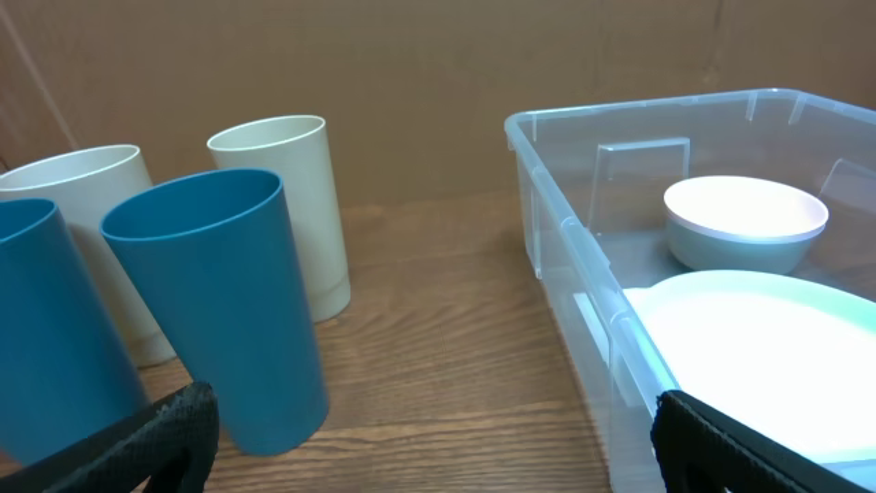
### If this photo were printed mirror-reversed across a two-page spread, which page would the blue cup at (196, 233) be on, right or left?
Right.

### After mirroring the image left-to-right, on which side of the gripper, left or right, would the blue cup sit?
Right.

